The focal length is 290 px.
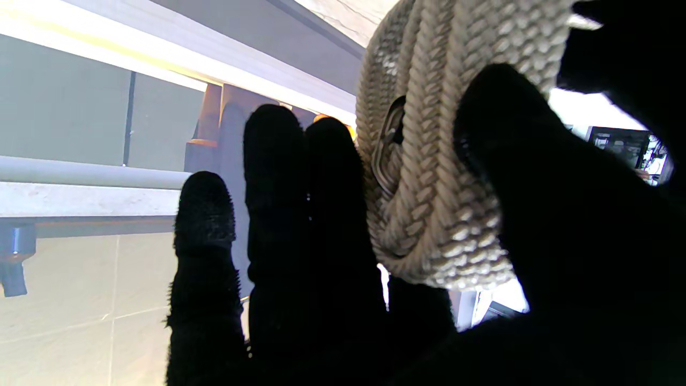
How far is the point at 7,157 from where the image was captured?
20.8cm

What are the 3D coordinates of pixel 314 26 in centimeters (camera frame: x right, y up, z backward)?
(-4.0, 23.5, -41.0)

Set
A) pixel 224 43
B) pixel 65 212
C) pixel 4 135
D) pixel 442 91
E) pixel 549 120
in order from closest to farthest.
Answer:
pixel 549 120
pixel 442 91
pixel 4 135
pixel 65 212
pixel 224 43

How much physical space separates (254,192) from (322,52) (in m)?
0.394

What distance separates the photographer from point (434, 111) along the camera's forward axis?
0.299 feet

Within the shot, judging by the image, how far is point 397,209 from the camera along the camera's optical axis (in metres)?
0.097

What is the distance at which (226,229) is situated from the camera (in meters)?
0.113

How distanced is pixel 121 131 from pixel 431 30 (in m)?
0.278

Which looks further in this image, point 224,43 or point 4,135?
point 224,43

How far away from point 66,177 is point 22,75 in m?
0.078

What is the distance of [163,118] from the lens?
281 mm

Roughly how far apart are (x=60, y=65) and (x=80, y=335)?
225mm

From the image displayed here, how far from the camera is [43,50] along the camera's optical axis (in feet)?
0.715

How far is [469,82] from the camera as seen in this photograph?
0.284 feet

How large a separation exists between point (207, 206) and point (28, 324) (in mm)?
246

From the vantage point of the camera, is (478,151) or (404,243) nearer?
(478,151)

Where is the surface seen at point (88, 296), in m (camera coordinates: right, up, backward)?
(-0.220, -0.090, -0.250)

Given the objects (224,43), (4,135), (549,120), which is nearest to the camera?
(549,120)

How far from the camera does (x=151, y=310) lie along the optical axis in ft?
0.945

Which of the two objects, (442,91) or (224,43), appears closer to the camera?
(442,91)

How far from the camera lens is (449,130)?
0.285 ft

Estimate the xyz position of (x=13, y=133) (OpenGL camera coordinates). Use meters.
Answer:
(-0.241, 0.043, -0.210)

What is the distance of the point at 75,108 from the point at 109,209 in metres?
0.086
